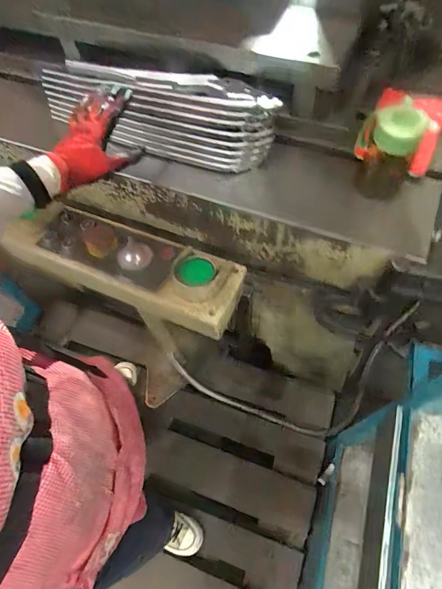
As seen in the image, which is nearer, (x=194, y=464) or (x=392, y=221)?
(x=392, y=221)

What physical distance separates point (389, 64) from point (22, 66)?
81.3cm

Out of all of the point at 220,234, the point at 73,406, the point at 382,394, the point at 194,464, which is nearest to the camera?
the point at 73,406

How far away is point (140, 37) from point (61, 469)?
28.00 inches

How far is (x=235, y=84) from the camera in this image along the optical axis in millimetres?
596

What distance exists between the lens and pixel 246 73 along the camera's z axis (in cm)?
61.9

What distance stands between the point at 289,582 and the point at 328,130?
1.223m

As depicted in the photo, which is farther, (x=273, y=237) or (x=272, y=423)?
(x=272, y=423)

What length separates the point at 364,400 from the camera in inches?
54.95

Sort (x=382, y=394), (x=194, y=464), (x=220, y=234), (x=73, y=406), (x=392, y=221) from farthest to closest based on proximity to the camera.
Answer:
(x=382, y=394) > (x=194, y=464) > (x=220, y=234) > (x=392, y=221) > (x=73, y=406)

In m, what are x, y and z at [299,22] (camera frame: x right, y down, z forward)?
(0.131, -0.456, 0.595)

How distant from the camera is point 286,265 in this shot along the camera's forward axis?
680 mm

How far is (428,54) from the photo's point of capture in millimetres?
731

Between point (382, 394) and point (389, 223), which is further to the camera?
point (382, 394)

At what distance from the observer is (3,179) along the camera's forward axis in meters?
0.449

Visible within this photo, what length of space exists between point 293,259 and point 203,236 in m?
0.186

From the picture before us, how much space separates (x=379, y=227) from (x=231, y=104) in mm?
324

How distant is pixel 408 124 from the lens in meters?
0.474

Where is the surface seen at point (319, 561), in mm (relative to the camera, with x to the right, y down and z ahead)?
(296, 800, 1064)

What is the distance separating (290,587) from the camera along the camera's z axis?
1.049 metres

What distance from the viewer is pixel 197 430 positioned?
4.242 feet

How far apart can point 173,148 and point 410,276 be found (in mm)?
447

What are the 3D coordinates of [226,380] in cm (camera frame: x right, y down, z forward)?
(2.1, 33.0, 136.3)
